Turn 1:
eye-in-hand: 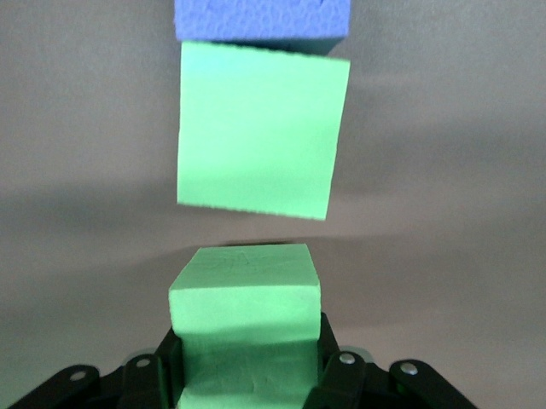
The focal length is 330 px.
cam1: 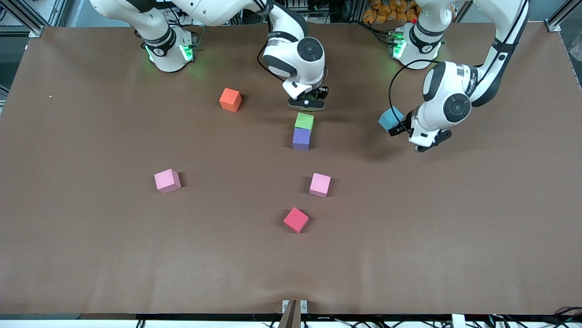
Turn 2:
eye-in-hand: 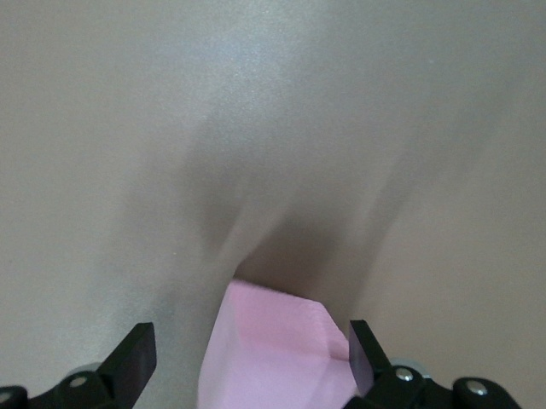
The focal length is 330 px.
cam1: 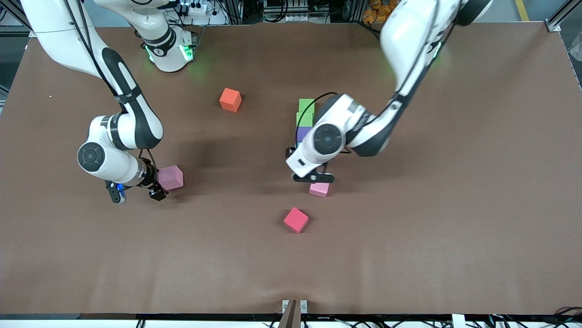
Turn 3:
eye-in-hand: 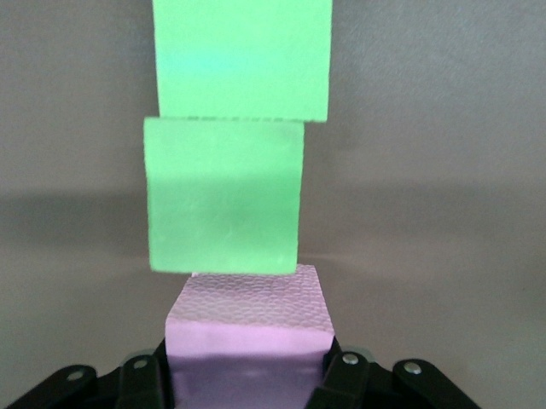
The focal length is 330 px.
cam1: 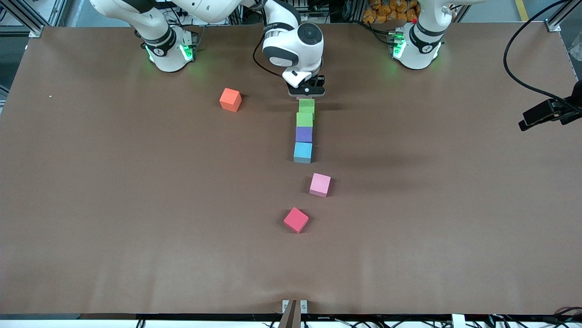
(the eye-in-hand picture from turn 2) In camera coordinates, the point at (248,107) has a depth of 175 millimeters.
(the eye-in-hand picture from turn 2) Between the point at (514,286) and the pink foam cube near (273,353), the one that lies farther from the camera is the point at (514,286).
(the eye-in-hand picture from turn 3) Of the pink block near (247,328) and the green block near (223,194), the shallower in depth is the pink block.
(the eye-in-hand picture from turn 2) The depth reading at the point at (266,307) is 170 millimeters.
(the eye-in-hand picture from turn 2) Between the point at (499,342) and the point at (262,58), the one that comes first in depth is the point at (262,58).
